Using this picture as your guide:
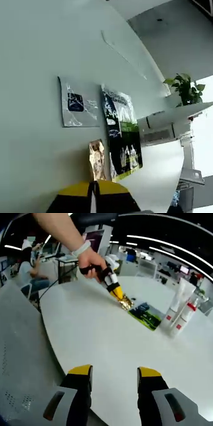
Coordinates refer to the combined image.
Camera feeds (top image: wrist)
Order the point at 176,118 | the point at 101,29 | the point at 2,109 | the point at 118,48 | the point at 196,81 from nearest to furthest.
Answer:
the point at 2,109 → the point at 176,118 → the point at 101,29 → the point at 118,48 → the point at 196,81

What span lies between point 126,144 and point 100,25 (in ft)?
1.10

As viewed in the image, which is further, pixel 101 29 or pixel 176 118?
pixel 101 29

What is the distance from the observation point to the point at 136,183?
22.2 centimetres

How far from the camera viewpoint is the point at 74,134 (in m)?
0.14

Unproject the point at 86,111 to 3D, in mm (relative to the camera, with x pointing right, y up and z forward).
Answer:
(-26, -6, 170)

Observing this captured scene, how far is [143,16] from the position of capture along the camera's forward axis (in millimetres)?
2725

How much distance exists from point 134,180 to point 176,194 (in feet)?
5.88

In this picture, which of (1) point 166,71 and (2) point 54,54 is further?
(1) point 166,71

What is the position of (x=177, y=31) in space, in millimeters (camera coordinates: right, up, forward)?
(1620, 1709, 2286)

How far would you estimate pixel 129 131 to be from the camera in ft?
0.79

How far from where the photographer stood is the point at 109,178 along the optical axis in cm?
16.2

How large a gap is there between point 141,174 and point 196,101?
0.92 m

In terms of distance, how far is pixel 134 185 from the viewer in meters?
0.21

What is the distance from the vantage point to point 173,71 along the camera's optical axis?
2.33 metres

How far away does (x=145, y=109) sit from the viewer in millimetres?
389

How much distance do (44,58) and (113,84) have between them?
0.15m
